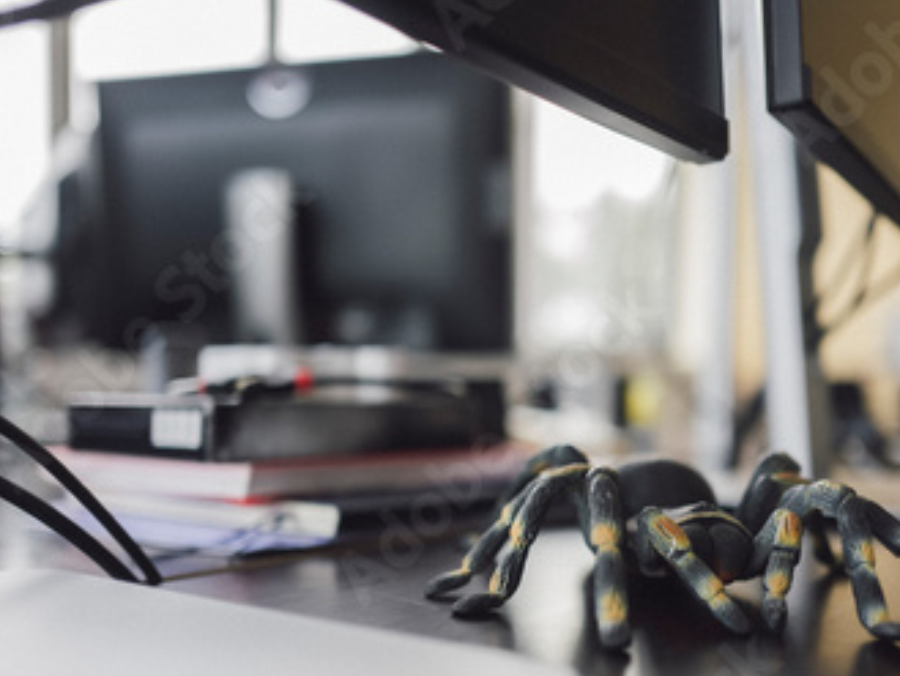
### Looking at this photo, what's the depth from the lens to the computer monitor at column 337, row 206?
About 1.148 m.

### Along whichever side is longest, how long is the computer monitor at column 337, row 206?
About 0.443 m.

